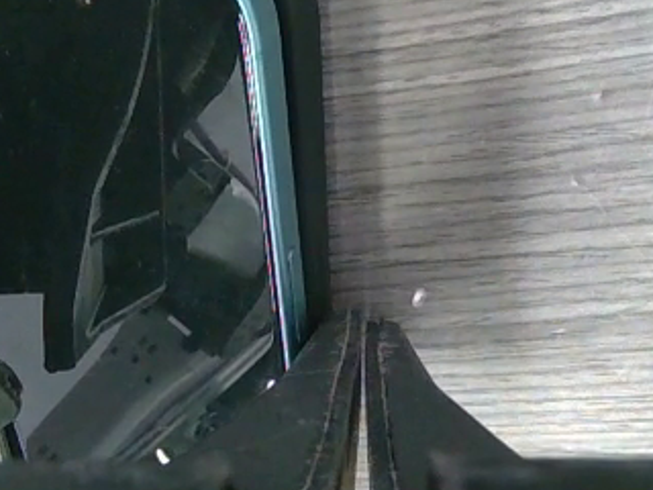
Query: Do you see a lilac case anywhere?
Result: no
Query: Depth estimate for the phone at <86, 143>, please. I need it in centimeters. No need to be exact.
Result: 14cm
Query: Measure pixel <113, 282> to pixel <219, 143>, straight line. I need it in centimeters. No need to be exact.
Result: 4cm
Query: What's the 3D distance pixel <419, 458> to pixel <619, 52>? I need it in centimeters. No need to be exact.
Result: 7cm
